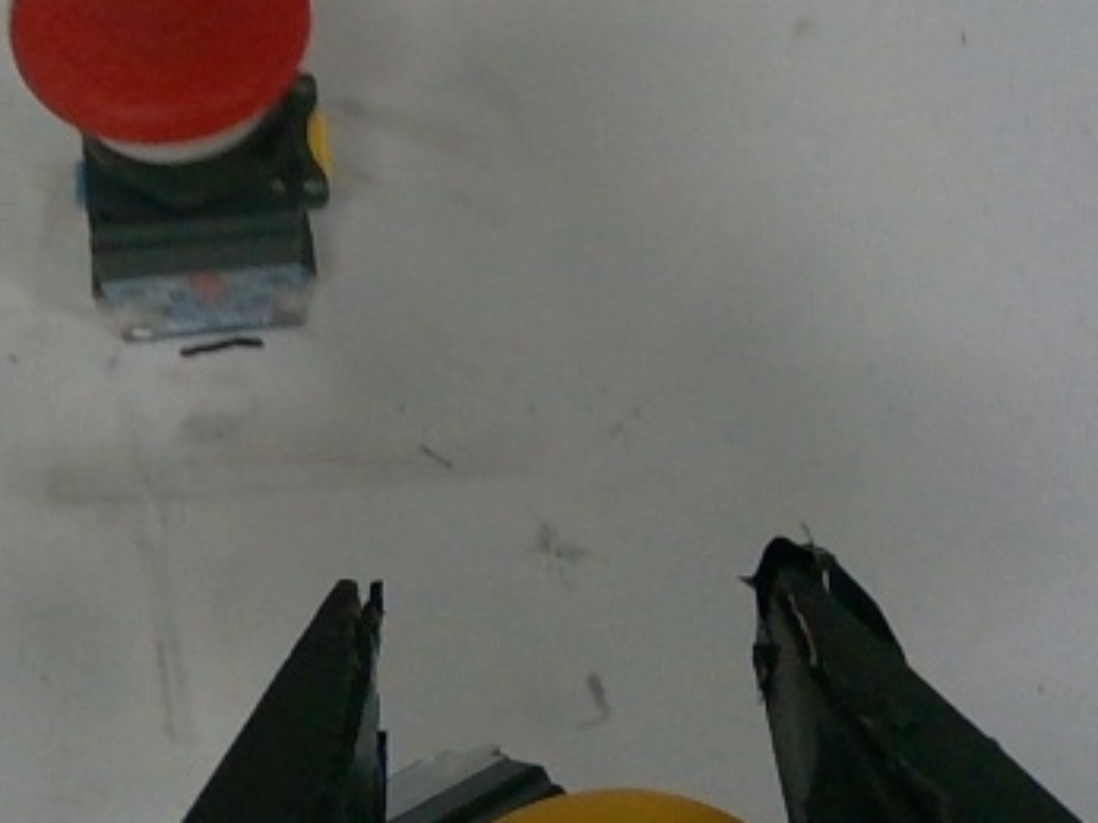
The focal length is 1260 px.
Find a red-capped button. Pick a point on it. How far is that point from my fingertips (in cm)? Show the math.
Where the fingertips would meet: at (512, 598), depth: about 10.0 cm
Red-capped button: at (162, 14), depth: about 16.1 cm
Ahead = object depth - fingertip depth = 16.1 - 10.0 = 6.1 cm
Right of the fingertips: about -4.0 cm
Down from the fingertips: about -6.1 cm
Total distance = sqrt(ahead^2 + right^2 + down^2) = sqrt(6.1^2 + (-4.0)^2 + (-6.1)^2) = 9.5 cm
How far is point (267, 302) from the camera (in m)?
0.21
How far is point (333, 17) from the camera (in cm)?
25.2
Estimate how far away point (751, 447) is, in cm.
22.1
